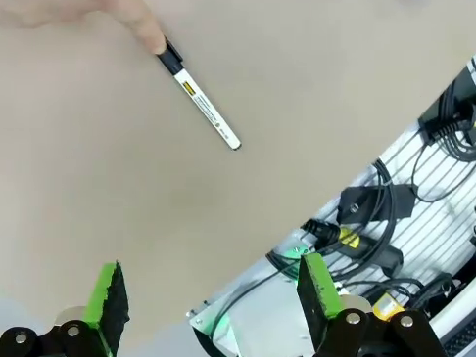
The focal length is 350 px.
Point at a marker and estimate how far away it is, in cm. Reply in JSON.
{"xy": [169, 57], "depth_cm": 28.9}
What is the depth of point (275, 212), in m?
0.360
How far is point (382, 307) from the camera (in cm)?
56.0
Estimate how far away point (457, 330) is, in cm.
60.7
